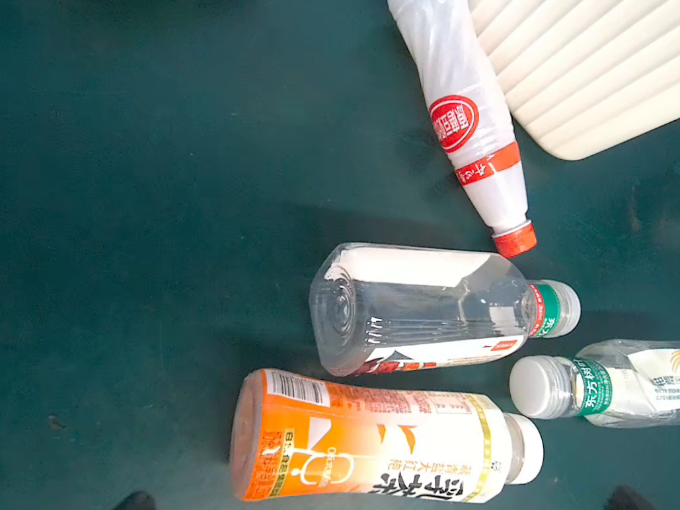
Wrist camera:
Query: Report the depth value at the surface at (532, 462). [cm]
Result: 26.5
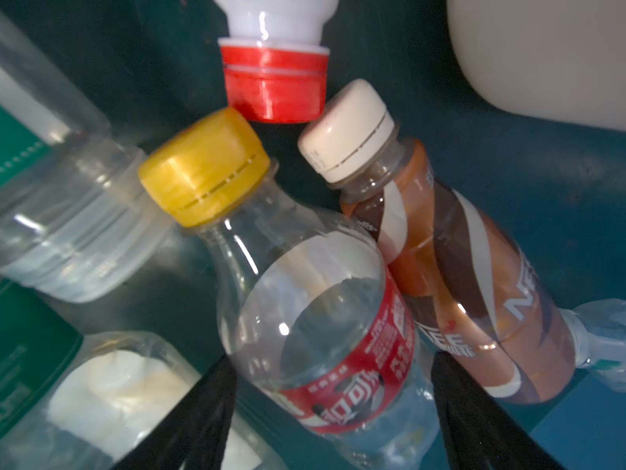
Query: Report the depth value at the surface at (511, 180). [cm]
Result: 15.1
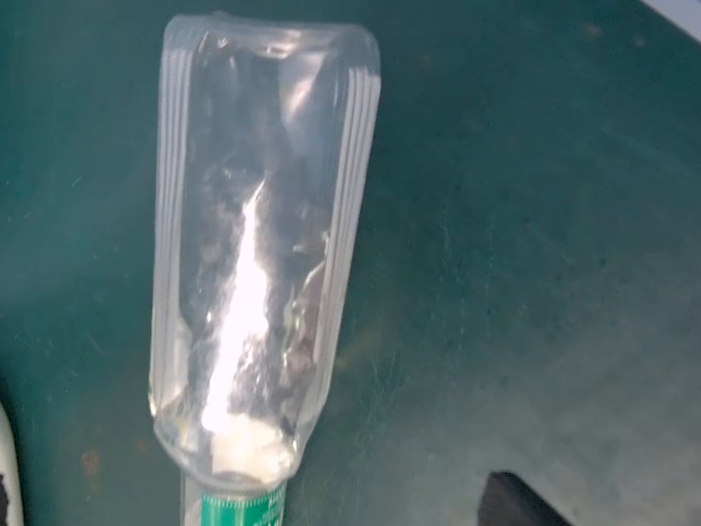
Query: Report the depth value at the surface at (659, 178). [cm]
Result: 16.7
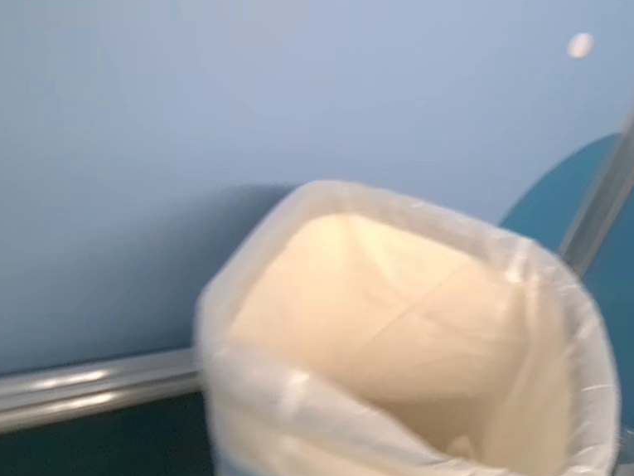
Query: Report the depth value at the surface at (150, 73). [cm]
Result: 45.8
